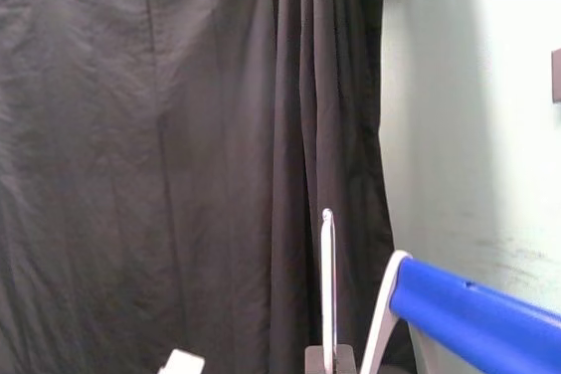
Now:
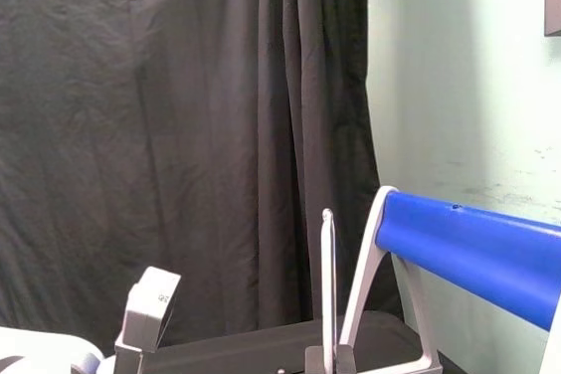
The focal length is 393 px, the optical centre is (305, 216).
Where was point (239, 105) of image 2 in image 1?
[255, 153]
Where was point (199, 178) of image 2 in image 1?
[214, 222]
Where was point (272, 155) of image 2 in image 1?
[286, 203]
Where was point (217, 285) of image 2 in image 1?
[228, 329]
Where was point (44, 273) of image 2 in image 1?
[58, 311]
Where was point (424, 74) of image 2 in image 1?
[435, 126]
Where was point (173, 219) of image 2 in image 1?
[187, 261]
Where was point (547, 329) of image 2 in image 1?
out of view
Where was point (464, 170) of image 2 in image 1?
[476, 222]
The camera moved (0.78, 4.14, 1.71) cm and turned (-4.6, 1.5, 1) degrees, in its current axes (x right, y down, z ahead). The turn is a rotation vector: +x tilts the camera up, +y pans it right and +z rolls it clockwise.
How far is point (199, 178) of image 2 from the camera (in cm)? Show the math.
Same point in image 1: (214, 222)
Lens distortion: small
Corrected for the turn = (214, 222) rotated by (4.6, -1.5, -1) degrees = (203, 192)
Parallax in y = 192 - 178 = 14 px
Pixels from centre = 192 - 216 = -24 px
Depth = (focal length × move down - pixels from centre × move ahead) / parallax = (393 × 4.14 - (-24) × 1.71) / 14 = (1627.02 - (-41.04)) / 14 = 1668.06 / 14 = 119.1 cm
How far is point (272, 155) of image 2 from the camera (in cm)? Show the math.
Same point in image 1: (286, 203)
Lens distortion: small
Corrected for the turn = (286, 203) rotated by (4.6, -1.5, -1) degrees = (275, 172)
Parallax in y = 172 - 155 = 17 px
Pixels from centre = 172 - 216 = -44 px
Depth = (focal length × move down - pixels from centre × move ahead) / parallax = (393 × 4.14 - (-44) × 1.71) / 17 = (1627.02 - (-75.24)) / 17 = 1702.26 / 17 = 100.1 cm
